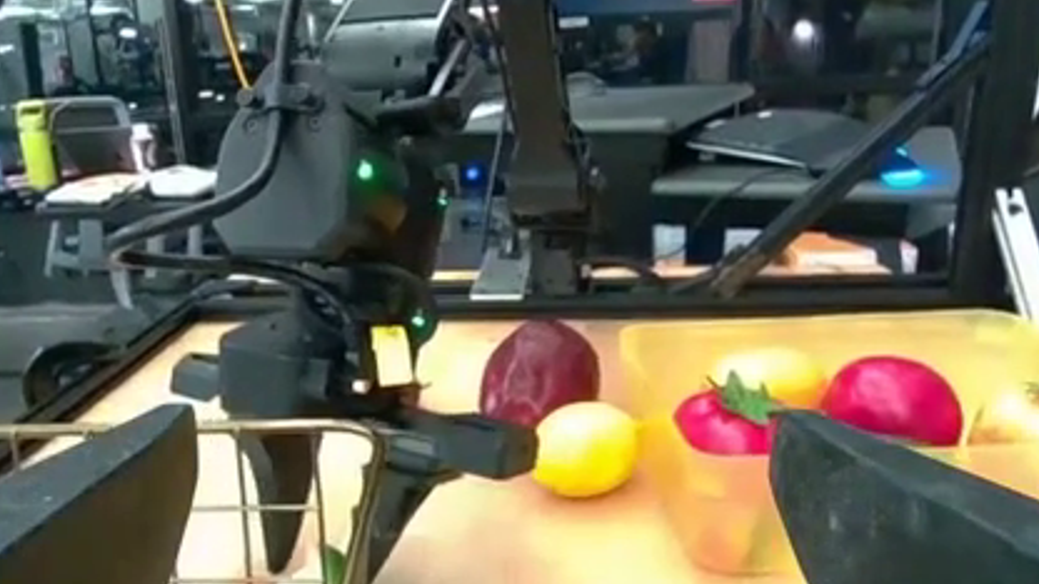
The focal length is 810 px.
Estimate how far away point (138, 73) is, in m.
3.42
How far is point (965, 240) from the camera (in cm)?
70.3
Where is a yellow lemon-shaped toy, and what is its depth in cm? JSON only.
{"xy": [588, 430], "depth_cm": 45.1}
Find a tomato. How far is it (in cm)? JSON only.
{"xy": [892, 398], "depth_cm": 41.4}
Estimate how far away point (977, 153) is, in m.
0.69
